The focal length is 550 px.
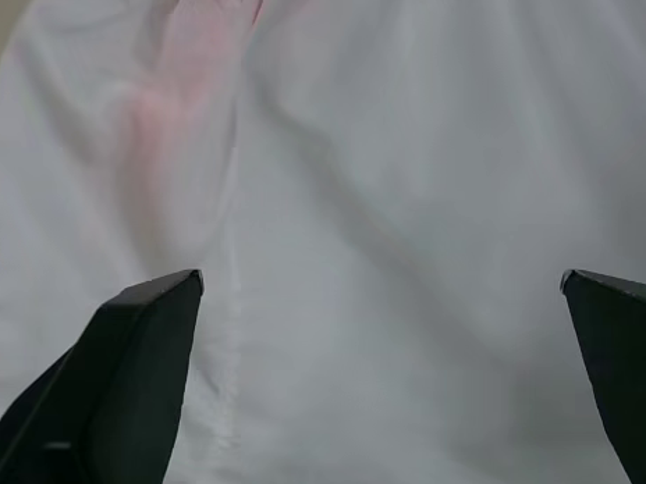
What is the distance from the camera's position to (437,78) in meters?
0.197

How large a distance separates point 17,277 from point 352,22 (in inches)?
7.89

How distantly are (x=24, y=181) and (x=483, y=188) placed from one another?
230 millimetres

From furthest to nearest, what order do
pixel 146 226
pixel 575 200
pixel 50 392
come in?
1. pixel 146 226
2. pixel 575 200
3. pixel 50 392

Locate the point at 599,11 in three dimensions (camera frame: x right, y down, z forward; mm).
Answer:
(90, -75, 179)

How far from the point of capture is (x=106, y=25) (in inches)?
10.67

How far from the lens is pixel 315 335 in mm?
188

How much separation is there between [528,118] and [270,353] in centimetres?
11.8

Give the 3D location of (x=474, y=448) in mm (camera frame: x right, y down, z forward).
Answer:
(44, 61, 157)

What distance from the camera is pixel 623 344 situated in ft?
0.274

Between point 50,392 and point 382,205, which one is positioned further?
point 382,205

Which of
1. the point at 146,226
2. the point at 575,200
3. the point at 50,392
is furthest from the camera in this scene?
the point at 146,226

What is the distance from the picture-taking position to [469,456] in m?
0.157

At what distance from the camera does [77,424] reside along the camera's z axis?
60 millimetres

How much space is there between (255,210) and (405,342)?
7.5 centimetres

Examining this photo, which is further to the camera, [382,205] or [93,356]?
[382,205]

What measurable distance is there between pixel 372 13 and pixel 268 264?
0.109 meters

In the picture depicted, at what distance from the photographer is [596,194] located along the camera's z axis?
0.163 metres

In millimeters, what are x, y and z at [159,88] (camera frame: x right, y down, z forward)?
(-77, -72, 259)

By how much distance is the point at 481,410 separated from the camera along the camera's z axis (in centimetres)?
15.9

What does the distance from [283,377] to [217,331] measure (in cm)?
3.3

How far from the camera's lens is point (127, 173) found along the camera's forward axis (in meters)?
0.252

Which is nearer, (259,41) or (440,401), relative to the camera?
(440,401)
